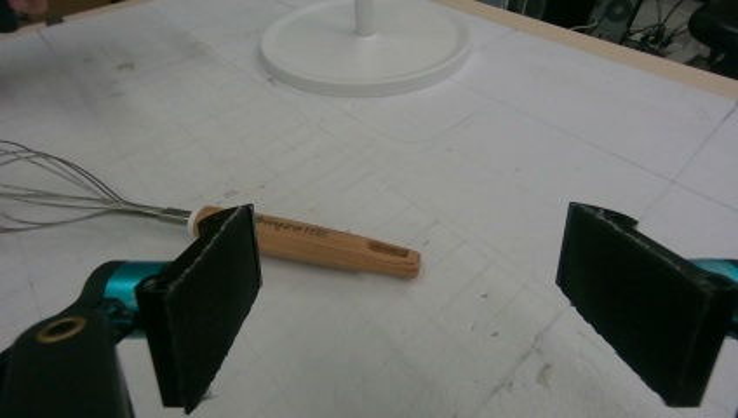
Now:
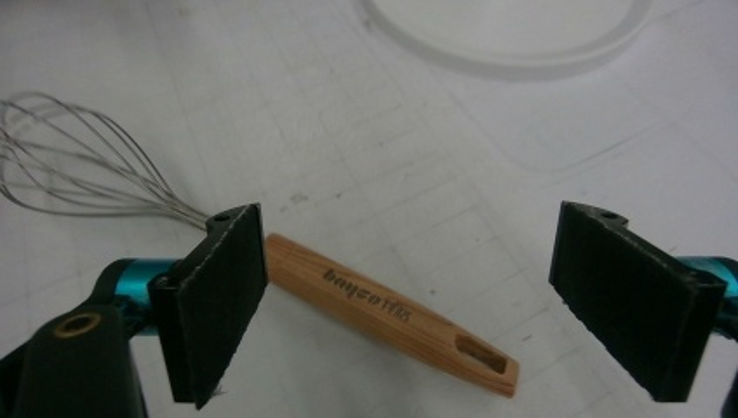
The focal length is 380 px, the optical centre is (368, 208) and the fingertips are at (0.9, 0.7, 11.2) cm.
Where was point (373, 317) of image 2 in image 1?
[298, 240]
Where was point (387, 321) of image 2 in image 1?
[309, 240]
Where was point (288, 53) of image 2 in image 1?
[209, 106]
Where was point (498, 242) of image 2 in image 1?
[393, 190]
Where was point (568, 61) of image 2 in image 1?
[421, 75]
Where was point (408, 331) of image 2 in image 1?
[327, 243]
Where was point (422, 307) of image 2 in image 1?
[338, 231]
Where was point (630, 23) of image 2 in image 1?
[460, 47]
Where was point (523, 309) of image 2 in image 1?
[419, 226]
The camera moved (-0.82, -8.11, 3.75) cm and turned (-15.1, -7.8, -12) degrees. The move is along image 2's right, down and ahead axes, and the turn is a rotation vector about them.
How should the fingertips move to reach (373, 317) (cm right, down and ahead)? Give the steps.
Match in image 1: (298, 240)
Lens distortion: small
Corrected for the turn = (298, 240) rotated by (15.1, 7.8, 12) degrees = (355, 130)
Parallax in y = 130 - 317 = -187 px
Pixels from centre = 130 - 208 = -78 px
Depth = (focal length * move down - pixels from centre * move ahead) / parallax = (380 * (-8.11) - (-78) * 3.75) / (-187) = (-3081.8 - (-292.5)) / (-187) = -2789.3 / (-187) = 14.9 cm
Right of the camera = (x - centre x) * depth / focal length = (373 - 368) * 14.9 / 380 = 0.2 cm
Down from the camera = (y - centre y) * depth / focal length = (317 - 208) * 14.9 / 380 = 4.3 cm
From the fingertips = (right, down, depth) - fingertips = (0.2, 4.3, 14.9) - (0.9, 0.7, 11.2) = (-0.7, 3.6, 3.7) cm
Would the fingertips close on that exact spot? no
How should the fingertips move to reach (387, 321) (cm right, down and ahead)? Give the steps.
Match in image 1: (309, 240)
Lens distortion: small
Corrected for the turn = (309, 240) rotated by (15.1, 7.8, 12) degrees = (366, 132)
Parallax in y = 132 - 321 = -189 px
Pixels from centre = 132 - 208 = -76 px
Depth = (focal length * move down - pixels from centre * move ahead) / parallax = (380 * (-8.11) - (-76) * 3.75) / (-189) = (-3081.8 - (-285)) / (-189) = -2796.8 / (-189) = 14.8 cm
Right of the camera = (x - centre x) * depth / focal length = (387 - 368) * 14.8 / 380 = 0.7 cm
Down from the camera = (y - centre y) * depth / focal length = (321 - 208) * 14.8 / 380 = 4.4 cm
From the fingertips = (right, down, depth) - fingertips = (0.7, 4.4, 14.8) - (0.9, 0.7, 11.2) = (-0.2, 3.7, 3.6) cm
Would the fingertips close on that exact spot? no
